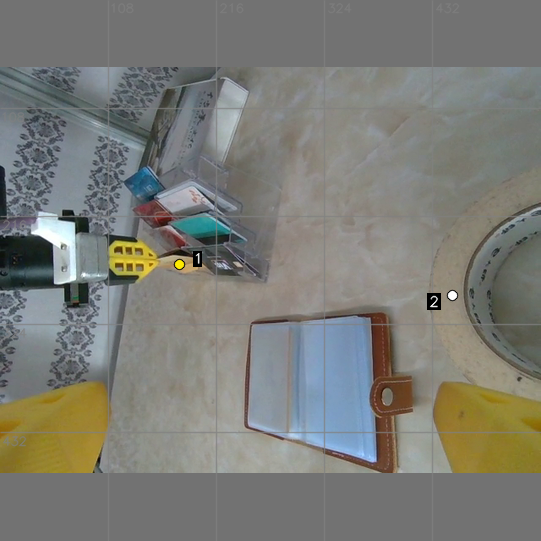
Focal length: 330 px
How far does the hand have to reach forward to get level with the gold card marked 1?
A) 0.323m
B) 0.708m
A
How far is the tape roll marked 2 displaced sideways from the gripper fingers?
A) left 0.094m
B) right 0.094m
B
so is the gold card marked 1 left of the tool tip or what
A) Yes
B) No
A
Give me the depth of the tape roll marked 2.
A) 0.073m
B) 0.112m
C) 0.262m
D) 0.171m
D
